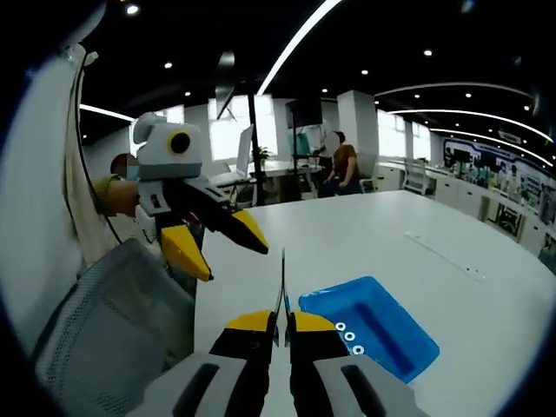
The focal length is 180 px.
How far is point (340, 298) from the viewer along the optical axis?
243 mm

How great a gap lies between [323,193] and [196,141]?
6.760ft

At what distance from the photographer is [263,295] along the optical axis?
0.299 meters

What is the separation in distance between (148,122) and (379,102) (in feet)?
17.334

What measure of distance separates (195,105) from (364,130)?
376.5cm

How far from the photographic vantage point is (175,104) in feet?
10.228

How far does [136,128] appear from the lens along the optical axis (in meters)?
0.131

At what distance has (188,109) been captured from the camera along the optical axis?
3236 millimetres

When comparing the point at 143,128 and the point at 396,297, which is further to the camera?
the point at 396,297

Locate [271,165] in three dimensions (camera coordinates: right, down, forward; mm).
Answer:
(-138, -823, 2634)

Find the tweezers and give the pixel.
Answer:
(282, 291)

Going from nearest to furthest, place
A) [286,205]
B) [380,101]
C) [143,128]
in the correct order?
1. [143,128]
2. [286,205]
3. [380,101]

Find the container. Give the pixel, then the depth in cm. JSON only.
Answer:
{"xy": [382, 334], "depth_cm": 19.2}

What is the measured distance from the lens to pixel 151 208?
0.132 meters

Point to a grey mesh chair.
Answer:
(114, 330)

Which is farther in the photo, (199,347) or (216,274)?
(216,274)

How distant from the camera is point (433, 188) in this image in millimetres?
1915

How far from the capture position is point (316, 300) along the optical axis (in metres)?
0.231

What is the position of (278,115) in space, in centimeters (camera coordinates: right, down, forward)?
(-5.6, -250.8, 382.6)

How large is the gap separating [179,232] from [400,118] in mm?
6175
